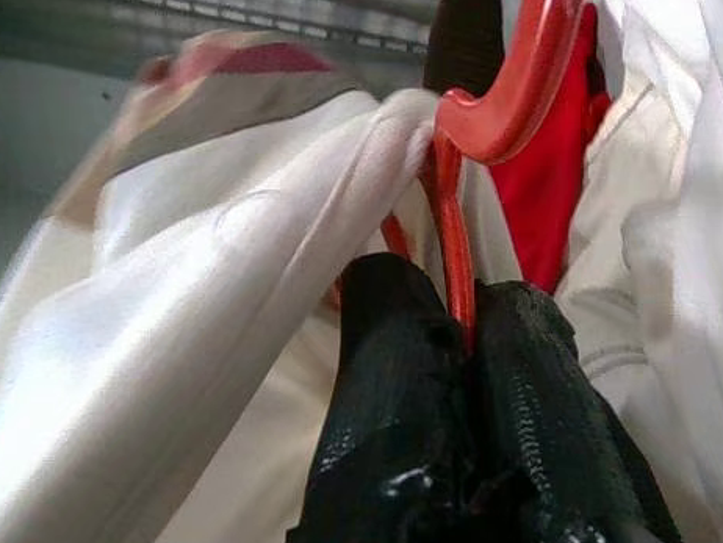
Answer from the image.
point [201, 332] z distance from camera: 7.7 cm
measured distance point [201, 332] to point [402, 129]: 4.2 cm
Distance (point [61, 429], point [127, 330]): 1.4 cm
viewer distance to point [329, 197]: 8.7 cm
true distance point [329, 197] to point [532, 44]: 3.6 cm
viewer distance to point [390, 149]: 9.2 cm
